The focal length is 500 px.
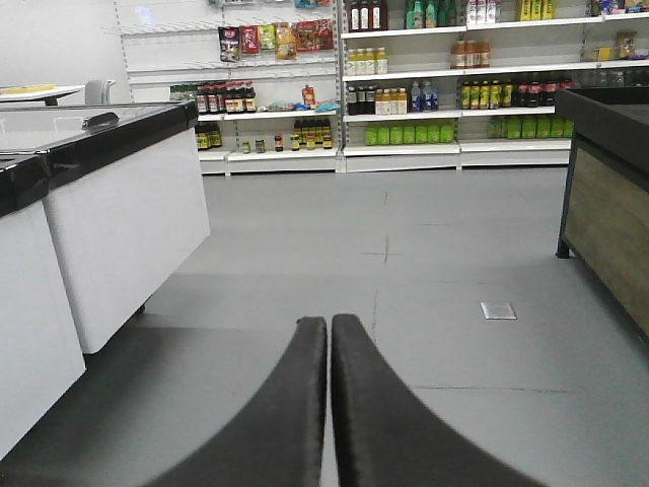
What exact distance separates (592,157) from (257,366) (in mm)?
1462

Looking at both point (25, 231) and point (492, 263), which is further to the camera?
point (492, 263)

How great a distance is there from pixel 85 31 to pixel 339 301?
3.506m

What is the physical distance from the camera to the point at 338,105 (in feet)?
13.002

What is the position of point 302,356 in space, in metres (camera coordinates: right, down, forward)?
(-0.004, 0.025, 0.096)

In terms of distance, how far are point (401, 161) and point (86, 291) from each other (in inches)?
116.77

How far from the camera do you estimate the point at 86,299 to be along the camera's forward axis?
121.3 cm

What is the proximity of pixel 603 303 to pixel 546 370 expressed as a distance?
53.0cm

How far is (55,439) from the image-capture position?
4.736 ft

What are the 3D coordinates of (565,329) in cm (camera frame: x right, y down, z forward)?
(86.2, 36.2, 179.1)

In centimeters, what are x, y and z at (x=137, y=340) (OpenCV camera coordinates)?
(-69.4, 42.6, 190.1)

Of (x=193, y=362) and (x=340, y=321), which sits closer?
(x=340, y=321)

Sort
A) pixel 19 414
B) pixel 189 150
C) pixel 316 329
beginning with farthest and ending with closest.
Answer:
1. pixel 189 150
2. pixel 19 414
3. pixel 316 329

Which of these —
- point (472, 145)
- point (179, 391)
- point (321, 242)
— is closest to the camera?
point (179, 391)

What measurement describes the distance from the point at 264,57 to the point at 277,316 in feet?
8.928

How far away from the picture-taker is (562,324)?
1.826 meters

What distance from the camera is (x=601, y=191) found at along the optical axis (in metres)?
1.840

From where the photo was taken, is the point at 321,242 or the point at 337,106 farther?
the point at 337,106

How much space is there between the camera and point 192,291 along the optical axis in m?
2.241

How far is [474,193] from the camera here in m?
3.269

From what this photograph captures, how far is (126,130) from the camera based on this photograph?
1.363 metres

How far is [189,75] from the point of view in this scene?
4.213 m

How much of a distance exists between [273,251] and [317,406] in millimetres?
2538
